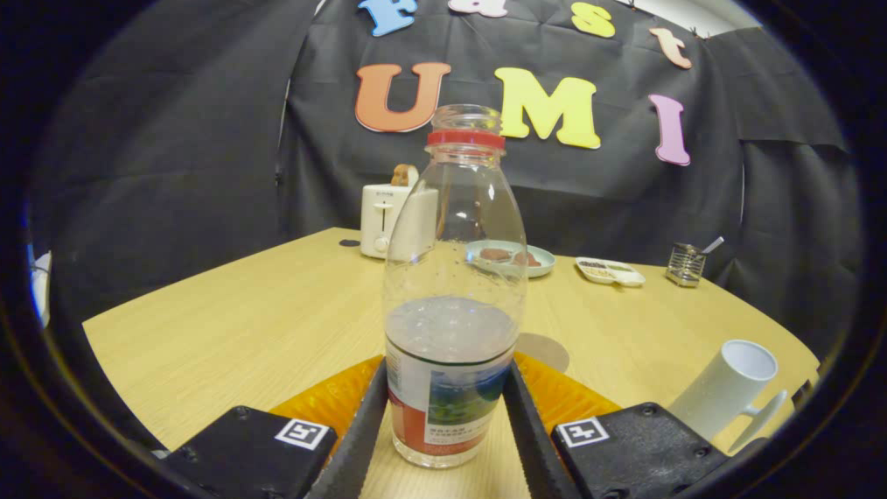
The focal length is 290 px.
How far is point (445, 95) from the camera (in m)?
0.775
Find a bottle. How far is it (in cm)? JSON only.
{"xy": [453, 293], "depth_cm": 9.8}
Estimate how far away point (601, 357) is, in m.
0.265
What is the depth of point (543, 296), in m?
0.422
